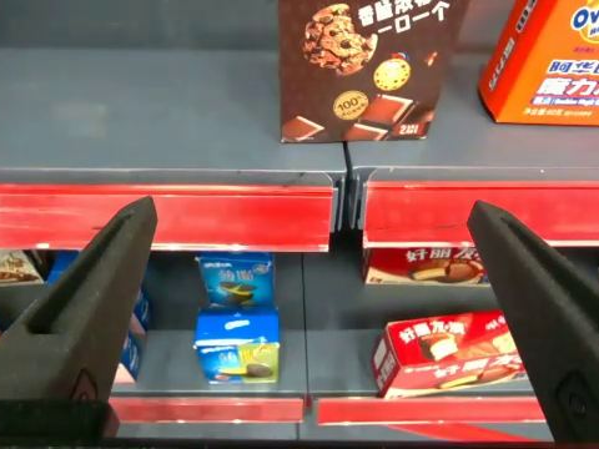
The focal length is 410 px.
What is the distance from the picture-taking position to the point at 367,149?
0.777 ft

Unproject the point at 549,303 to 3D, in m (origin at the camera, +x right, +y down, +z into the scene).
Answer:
(0.054, 0.017, 0.089)

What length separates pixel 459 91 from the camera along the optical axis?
0.276 m

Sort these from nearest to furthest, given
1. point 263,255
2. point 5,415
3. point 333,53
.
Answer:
point 5,415 < point 333,53 < point 263,255

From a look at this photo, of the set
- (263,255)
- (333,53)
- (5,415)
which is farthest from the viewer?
(263,255)

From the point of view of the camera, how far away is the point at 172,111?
26.1 cm

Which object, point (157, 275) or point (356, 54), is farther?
point (157, 275)

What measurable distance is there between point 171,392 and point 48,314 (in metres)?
0.477

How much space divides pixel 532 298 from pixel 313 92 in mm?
155

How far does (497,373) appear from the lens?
0.481 meters

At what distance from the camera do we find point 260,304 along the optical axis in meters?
0.551

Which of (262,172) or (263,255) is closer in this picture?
(262,172)

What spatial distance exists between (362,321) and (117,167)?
42.2 cm

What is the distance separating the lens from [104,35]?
323mm

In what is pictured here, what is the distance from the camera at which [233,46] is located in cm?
31.3

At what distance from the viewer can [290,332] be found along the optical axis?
1.816 ft

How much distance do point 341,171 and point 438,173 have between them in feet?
0.177

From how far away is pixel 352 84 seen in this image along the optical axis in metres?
0.212

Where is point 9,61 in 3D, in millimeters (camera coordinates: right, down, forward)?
(-219, -123, 297)

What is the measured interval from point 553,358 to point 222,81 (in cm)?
25.8

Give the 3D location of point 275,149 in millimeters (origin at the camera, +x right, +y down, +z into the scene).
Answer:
(-14, -44, 239)

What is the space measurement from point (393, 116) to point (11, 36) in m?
0.313

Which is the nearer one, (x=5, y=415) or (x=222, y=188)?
(x=5, y=415)
